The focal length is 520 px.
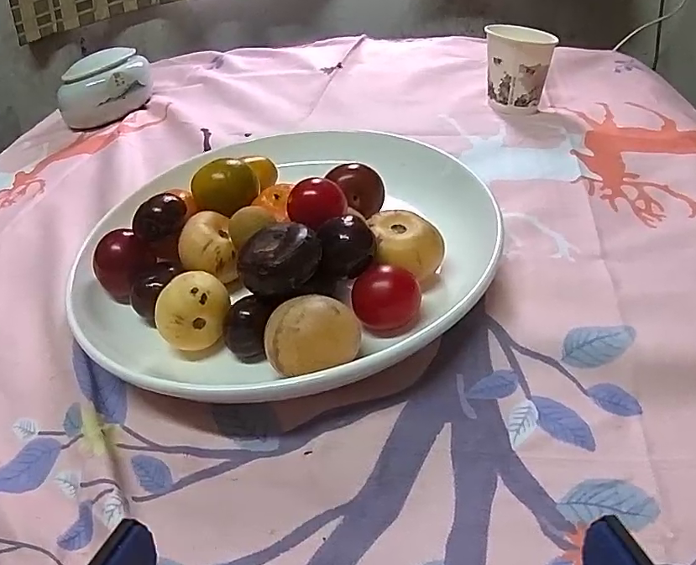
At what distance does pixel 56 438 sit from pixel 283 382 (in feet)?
0.440

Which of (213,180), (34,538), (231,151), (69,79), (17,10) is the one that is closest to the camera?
(34,538)

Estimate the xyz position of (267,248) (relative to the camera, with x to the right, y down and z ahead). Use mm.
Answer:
(-37, -16, 238)

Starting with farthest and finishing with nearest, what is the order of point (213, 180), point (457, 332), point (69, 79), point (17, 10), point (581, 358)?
point (17, 10) > point (69, 79) > point (213, 180) > point (457, 332) > point (581, 358)

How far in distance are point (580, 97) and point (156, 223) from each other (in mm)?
455

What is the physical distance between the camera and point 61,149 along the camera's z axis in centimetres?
58.0

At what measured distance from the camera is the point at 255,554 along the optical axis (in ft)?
0.580

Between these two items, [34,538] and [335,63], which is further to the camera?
[335,63]

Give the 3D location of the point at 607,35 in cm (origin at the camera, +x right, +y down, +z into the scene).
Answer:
(58.6, -61.0, 100.8)

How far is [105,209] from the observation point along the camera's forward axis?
40.8 cm

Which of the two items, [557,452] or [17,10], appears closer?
[557,452]

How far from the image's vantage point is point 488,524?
0.582 feet

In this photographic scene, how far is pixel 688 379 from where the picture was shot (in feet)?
0.695

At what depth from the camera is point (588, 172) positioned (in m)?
0.371

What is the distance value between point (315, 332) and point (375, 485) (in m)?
0.068

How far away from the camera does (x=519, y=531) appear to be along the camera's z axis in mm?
173

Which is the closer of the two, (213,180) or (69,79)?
(213,180)

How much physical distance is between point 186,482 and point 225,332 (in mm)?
74

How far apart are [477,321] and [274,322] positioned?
10.6 cm

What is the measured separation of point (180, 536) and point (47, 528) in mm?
69

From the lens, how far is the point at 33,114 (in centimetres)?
136.9

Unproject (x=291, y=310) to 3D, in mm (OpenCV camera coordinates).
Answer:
(-24, 12, 220)

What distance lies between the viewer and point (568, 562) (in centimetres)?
15.8
